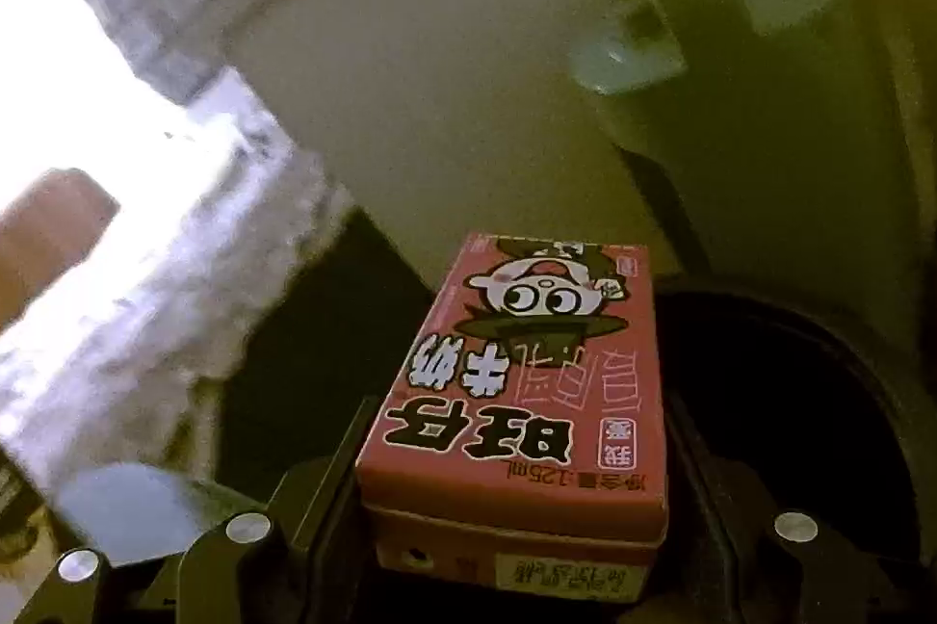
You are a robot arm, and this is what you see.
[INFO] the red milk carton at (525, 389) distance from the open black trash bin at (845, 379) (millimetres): 158
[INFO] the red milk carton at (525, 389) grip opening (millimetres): 50
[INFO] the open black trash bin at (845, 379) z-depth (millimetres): 202
